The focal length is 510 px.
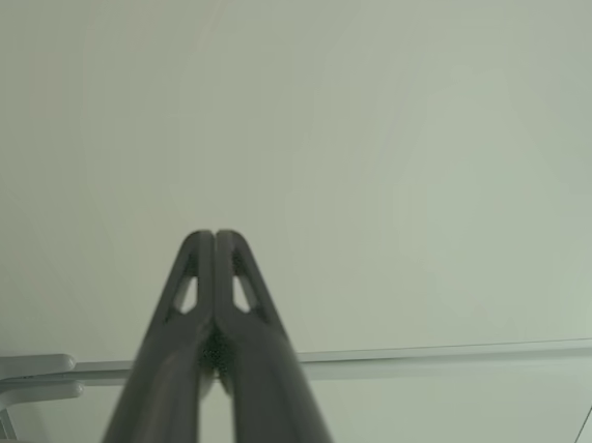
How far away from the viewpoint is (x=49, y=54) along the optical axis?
56.0cm

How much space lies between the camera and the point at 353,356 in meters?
0.934

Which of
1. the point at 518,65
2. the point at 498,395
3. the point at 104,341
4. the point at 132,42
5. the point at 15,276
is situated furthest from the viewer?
the point at 498,395

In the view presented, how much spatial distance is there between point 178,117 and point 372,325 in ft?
1.610

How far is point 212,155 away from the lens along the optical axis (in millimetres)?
667

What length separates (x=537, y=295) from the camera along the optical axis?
896 mm

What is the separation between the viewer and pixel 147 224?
0.716 m

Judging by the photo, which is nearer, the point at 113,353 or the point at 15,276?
the point at 15,276

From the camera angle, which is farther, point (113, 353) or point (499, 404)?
point (499, 404)

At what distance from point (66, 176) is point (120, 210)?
8.8 centimetres

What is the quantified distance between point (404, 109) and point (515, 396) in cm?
65.8

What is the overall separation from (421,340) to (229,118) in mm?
536

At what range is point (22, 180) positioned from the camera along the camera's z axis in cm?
64.8

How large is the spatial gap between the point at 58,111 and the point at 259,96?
9.98 inches

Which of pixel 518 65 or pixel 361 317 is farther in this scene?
pixel 361 317

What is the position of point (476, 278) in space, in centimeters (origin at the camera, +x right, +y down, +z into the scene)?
(28.3, 9.1, 85.8)

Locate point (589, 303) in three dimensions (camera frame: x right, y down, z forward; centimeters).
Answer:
(48.7, 13.8, 92.1)

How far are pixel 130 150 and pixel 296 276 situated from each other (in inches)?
12.80

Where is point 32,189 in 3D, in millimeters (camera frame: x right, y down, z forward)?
(-363, -44, 657)

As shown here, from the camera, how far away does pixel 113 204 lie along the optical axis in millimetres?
689

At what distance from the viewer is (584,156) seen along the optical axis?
0.744 meters

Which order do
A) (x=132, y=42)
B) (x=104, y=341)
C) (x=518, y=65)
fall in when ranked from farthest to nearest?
(x=104, y=341) → (x=518, y=65) → (x=132, y=42)

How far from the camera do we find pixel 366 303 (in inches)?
33.95
